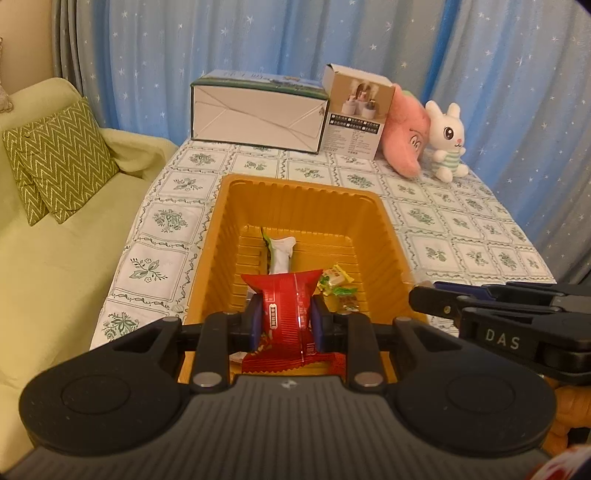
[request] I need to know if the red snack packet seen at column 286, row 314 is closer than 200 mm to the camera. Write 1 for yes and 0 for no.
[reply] 1
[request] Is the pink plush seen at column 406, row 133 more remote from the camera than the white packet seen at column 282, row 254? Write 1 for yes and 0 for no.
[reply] 1
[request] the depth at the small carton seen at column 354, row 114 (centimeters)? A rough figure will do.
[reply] Its depth is about 52 cm.
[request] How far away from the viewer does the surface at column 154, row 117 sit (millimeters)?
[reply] Maybe 978 mm.
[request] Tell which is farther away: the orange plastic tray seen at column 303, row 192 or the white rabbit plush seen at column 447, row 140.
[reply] The white rabbit plush is the more distant one.
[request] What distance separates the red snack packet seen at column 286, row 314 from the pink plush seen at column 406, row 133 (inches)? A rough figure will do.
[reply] Estimated: 22 in.
